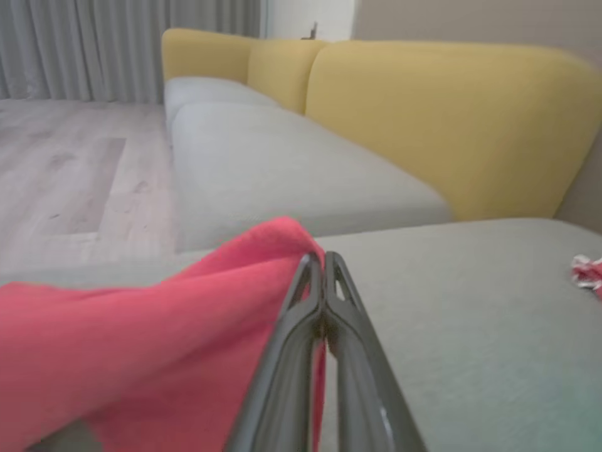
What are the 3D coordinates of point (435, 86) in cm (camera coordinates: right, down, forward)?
(35.1, -36.4, 78.2)

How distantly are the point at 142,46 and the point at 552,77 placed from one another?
3.41m

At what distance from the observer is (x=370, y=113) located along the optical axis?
104.5cm

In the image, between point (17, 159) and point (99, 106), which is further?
point (99, 106)

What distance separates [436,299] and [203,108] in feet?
3.90

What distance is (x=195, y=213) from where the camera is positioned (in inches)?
22.74

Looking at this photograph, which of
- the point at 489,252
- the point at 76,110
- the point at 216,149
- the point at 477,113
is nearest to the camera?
the point at 489,252

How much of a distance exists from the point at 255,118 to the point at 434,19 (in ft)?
2.61

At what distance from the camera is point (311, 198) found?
58.2 centimetres

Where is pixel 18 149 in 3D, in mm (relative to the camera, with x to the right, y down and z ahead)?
(-1483, -404, 1664)

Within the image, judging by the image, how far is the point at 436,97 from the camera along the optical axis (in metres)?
0.78

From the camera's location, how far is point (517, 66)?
606mm

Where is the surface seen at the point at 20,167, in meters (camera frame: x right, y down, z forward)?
(-1.287, -0.270, 1.454)

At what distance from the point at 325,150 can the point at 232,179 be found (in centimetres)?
31.5

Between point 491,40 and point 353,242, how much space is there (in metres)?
0.99

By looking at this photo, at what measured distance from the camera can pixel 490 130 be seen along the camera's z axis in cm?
64.3

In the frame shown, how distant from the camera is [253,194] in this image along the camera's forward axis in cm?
56.5

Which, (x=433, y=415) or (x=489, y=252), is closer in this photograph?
(x=433, y=415)

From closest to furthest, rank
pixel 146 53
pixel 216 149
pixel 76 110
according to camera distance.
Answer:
pixel 216 149, pixel 76 110, pixel 146 53

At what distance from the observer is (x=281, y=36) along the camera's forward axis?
2675 millimetres

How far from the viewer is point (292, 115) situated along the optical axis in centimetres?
133.5

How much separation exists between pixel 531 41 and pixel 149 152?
1.81m

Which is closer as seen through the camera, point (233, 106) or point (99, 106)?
point (233, 106)
